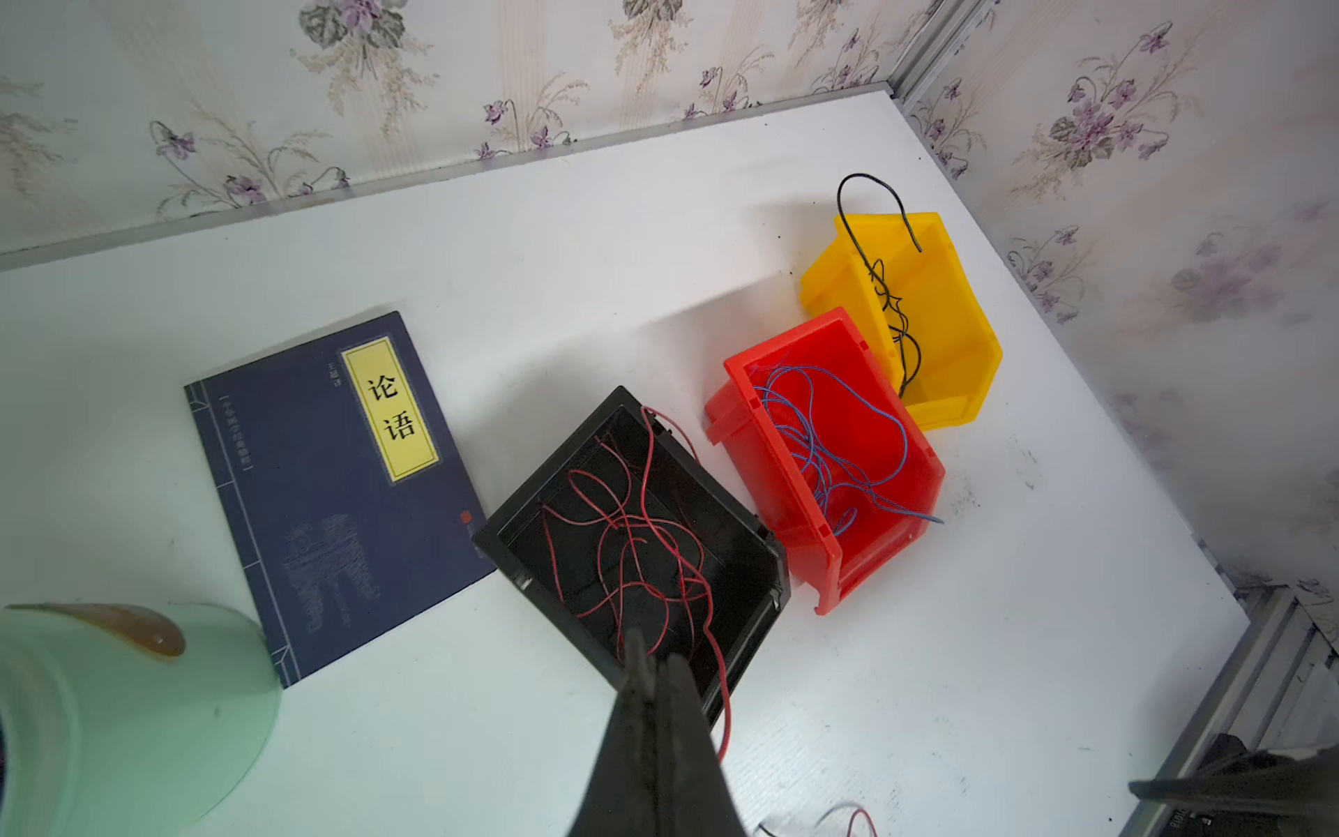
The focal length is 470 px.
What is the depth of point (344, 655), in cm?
27.7
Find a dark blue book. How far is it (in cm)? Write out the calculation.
Pixel: (346, 492)
Edge pixels: (291, 348), (392, 627)
Span in the image = sqrt((392 - 291)^2 + (627 - 348)^2) = 297 px
Actual span ≈ 18.2 cm
Distance = focal length * actual span / span in the image = 470 * 18.2 / 297 = 28.8 cm
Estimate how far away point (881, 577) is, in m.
0.393
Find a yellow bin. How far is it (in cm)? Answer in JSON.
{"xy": [950, 329], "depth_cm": 43.3}
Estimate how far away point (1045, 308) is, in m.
0.637
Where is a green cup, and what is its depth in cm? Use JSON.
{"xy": [137, 695], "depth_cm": 17.1}
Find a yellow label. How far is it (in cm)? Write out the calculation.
Pixel: (397, 423)
Edge pixels: (364, 344), (416, 471)
Span in the image = sqrt((416 - 364)^2 + (471 - 344)^2) = 137 px
Actual span ≈ 9.1 cm
Distance = focal length * actual span / span in the image = 470 * 9.1 / 137 = 31.2 cm
